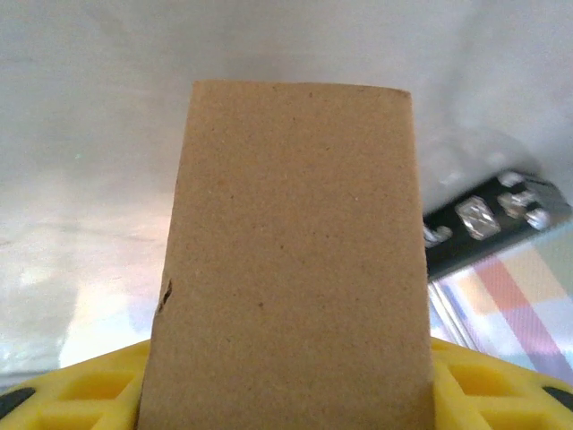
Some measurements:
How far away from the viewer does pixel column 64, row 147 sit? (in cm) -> Its depth is about 11.2 centimeters.
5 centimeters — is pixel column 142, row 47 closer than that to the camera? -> nope
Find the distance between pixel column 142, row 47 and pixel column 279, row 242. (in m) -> Close to 0.066 meters.
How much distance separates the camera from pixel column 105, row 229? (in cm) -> 16.7 centimeters, roughly.
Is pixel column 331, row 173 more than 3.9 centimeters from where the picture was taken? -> yep
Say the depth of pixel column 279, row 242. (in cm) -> 6.6 centimeters from the camera.
